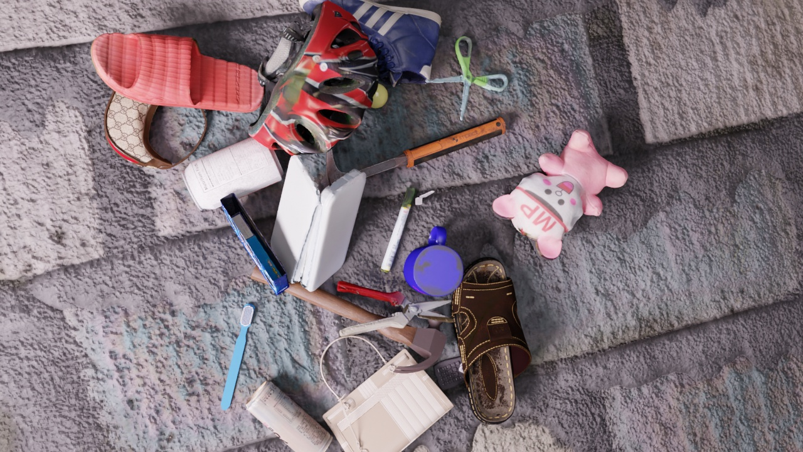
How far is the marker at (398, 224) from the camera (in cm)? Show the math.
Opposite edges: (413, 187), (384, 272)
Actual size parallel to the image plane: about 14.9 cm
Size in the image = sqrt((413 - 384)^2 + (272 - 187)^2) = 90 px
Focal length: about 580 px
Distance = focal length * actual size / size in the image = 580 * 14.9 / 90 = 96.0 cm
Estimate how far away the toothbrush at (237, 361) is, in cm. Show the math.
Opposite edges: (250, 303), (223, 410)
Actual size parallel to the image plane: about 17.2 cm
Size in the image = sqrt((250 - 223)^2 + (410 - 303)^2) = 110 px
Distance = focal length * actual size / size in the image = 580 * 17.2 / 110 = 90.7 cm
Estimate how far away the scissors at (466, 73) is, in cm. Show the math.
Opposite edges: (456, 40), (503, 90)
Actual size parallel to the image plane: about 11.5 cm
Size in the image = sqrt((503 - 456)^2 + (90 - 40)^2) = 69 px
Distance = focal length * actual size / size in the image = 580 * 11.5 / 69 = 96.7 cm
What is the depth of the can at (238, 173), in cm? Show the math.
Opposite edges: (188, 191), (275, 154)
Actual size parallel to the image plane: about 14.4 cm
Size in the image = sqrt((275 - 188)^2 + (191 - 154)^2) = 95 px
Distance = focal length * actual size / size in the image = 580 * 14.4 / 95 = 87.9 cm
